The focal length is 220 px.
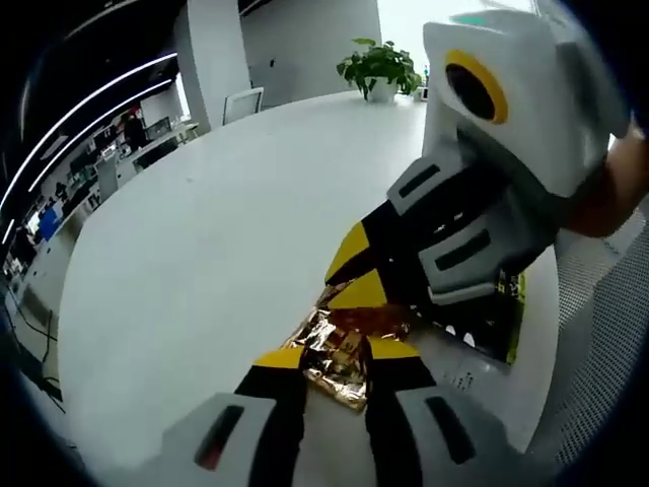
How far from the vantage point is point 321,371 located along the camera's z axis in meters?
0.109

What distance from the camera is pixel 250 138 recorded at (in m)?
0.516

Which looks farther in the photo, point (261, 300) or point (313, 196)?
point (313, 196)

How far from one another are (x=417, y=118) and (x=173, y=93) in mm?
5924

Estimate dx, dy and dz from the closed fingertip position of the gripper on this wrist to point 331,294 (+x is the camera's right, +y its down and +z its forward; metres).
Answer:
(0.004, -0.016, 0.017)

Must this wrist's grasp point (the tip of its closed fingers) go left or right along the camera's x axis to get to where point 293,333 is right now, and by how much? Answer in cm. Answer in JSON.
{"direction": "left", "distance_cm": 2.1}

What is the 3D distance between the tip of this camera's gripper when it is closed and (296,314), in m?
0.028

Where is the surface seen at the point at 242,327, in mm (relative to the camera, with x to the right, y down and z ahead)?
(-62, 61, 138)

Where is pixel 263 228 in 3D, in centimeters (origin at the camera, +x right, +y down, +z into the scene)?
(-6.8, -1.5, 21.5)

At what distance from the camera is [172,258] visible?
20.0 centimetres

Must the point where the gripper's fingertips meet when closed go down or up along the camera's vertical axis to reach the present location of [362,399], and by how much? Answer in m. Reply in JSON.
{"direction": "down", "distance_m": 0.037}

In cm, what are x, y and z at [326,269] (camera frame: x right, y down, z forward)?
(-0.2, 2.1, 16.9)

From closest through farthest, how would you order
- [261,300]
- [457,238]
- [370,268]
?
[457,238]
[370,268]
[261,300]

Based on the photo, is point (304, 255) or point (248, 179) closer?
point (304, 255)

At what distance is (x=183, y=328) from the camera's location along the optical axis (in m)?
0.137

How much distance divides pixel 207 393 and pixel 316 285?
0.383 ft

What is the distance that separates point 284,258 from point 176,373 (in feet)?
0.449

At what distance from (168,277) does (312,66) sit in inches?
120.94

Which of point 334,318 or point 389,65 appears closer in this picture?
point 334,318

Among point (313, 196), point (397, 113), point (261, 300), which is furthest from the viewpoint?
point (397, 113)

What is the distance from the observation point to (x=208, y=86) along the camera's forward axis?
1.745m

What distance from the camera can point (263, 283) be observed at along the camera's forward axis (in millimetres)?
165

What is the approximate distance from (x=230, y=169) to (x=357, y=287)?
35.8 centimetres

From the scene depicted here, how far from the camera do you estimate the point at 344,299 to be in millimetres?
115

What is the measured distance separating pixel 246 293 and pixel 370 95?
98.2cm

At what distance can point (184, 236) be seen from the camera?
22.5cm

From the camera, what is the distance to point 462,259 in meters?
0.079
